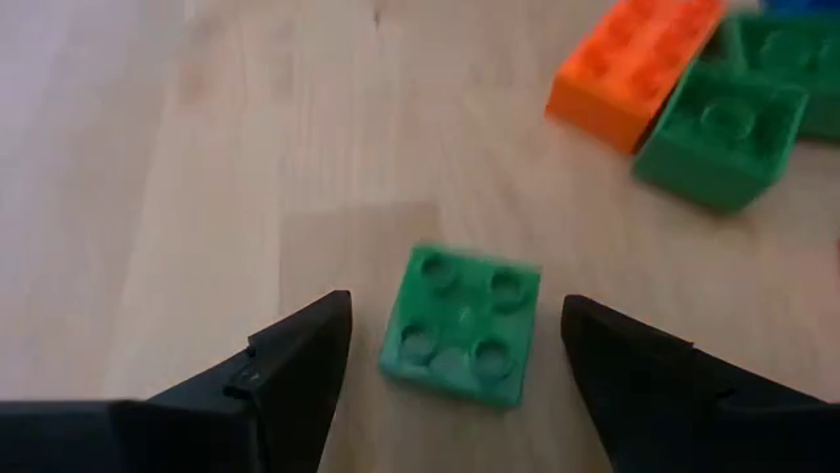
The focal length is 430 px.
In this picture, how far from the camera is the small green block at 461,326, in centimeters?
10.1 centimetres.
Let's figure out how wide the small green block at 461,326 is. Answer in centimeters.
3.4 centimetres.
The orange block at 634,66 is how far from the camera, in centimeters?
12.6 centimetres.
